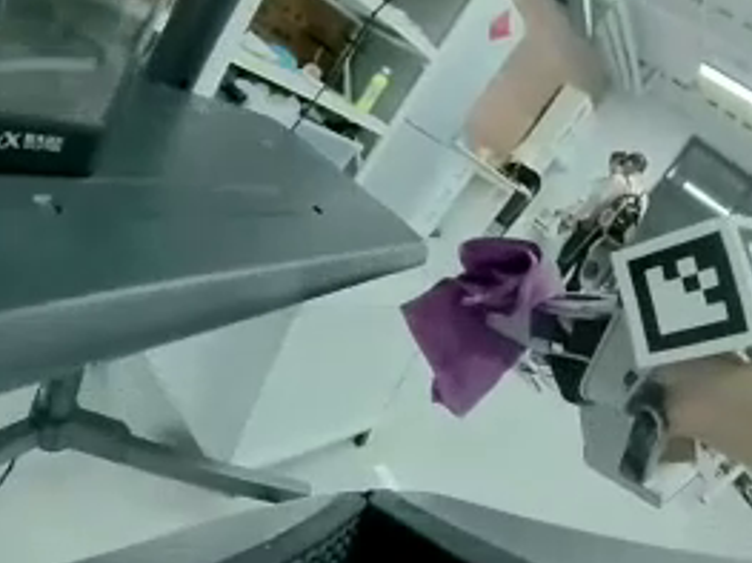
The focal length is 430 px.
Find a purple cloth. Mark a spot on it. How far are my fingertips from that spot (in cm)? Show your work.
Where the fingertips would meet: pixel (383, 483), depth ≈ 11.0 cm
Purple cloth: pixel (510, 278), depth ≈ 28.5 cm
Ahead = object depth - fingertip depth = 28.5 - 11.0 = 17.5 cm
Right of the fingertips ≈ 9.9 cm
Down from the fingertips ≈ -5.8 cm
Distance = √(ahead² + right² + down²) = √(17.5² + 9.9² + (-5.8)²) = 20.9 cm
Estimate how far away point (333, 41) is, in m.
2.135
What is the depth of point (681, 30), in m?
2.860
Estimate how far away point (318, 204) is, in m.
0.314
